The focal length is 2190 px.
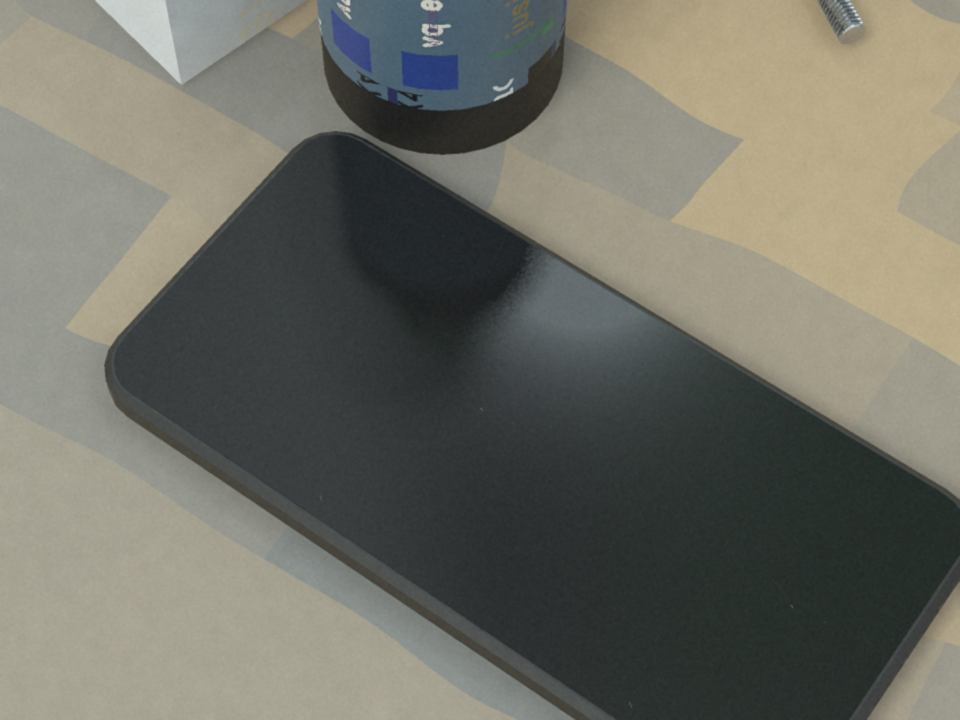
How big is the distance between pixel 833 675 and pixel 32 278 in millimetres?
169

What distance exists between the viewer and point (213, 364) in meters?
0.403

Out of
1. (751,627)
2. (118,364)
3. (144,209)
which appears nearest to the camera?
(751,627)

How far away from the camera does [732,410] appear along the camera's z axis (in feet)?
1.306

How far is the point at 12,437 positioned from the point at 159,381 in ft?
0.098

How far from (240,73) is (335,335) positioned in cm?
7.1

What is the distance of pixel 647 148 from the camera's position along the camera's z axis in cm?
43.7

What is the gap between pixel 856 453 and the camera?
0.394 meters

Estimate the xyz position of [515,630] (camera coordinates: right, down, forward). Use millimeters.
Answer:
(6, 47, 377)

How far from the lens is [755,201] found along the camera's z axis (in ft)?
1.413

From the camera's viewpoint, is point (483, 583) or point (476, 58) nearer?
point (483, 583)

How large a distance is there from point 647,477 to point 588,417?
0.016 meters

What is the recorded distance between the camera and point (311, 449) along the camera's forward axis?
0.394 m

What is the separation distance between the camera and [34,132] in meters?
0.439

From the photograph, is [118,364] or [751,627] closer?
[751,627]

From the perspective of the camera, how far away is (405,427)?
39.6cm

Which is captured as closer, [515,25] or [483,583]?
[483,583]

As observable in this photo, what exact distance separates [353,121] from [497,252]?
0.154 feet

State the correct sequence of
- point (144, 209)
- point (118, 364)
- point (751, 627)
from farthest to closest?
point (144, 209)
point (118, 364)
point (751, 627)

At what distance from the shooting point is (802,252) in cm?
42.5

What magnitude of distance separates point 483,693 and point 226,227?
4.09 inches

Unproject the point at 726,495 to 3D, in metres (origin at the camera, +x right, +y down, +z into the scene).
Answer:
(0.044, 0.024, 0.389)

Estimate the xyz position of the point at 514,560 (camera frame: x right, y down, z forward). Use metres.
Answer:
(0.006, 0.035, 0.383)
